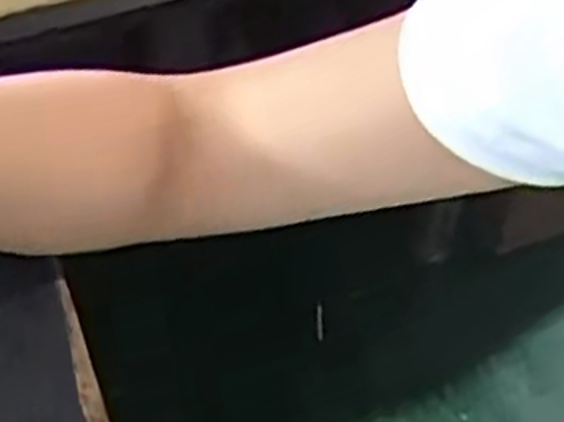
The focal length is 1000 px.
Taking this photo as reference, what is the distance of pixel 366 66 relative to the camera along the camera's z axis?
35.0 cm

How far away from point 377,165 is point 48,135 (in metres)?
0.12

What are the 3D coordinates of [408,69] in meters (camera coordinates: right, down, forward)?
(0.039, -0.044, 0.313)

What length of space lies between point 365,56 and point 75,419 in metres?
0.16

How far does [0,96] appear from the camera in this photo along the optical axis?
0.35 meters

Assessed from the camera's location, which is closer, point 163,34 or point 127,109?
point 127,109

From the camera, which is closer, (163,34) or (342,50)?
(342,50)

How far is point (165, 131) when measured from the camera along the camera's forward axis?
376 mm

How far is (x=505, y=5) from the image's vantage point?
0.985 ft

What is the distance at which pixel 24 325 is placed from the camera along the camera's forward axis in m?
0.35

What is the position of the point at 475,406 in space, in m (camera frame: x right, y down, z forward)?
(0.208, 0.211, 1.122)

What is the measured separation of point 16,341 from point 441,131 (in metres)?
0.16

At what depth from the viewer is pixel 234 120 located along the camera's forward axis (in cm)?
37.7

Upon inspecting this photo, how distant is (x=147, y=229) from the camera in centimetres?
38.7

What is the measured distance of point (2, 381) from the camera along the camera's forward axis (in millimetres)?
339

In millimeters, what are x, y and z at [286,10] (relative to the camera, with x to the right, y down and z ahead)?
(3, -121, 602)

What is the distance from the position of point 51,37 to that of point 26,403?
264mm

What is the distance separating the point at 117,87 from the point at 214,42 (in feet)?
0.75

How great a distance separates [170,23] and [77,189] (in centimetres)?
23.1

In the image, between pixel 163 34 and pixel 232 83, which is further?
pixel 163 34

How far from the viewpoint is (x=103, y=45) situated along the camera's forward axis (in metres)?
0.57
